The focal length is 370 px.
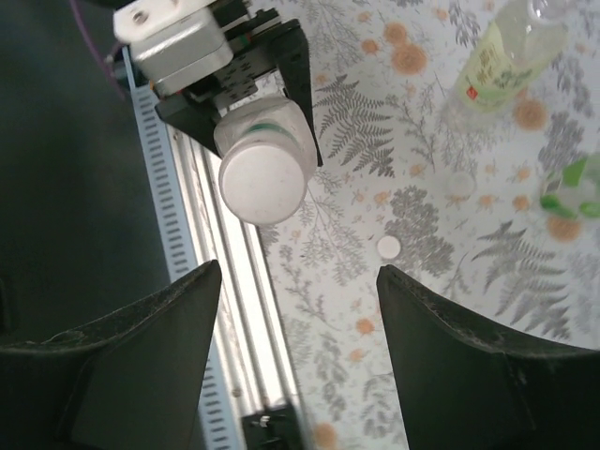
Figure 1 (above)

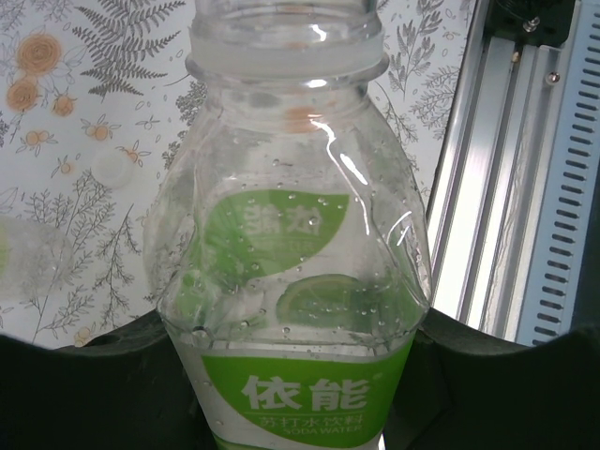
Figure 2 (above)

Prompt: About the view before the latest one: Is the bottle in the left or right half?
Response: Right

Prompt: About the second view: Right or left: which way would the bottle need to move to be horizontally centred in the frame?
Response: Right

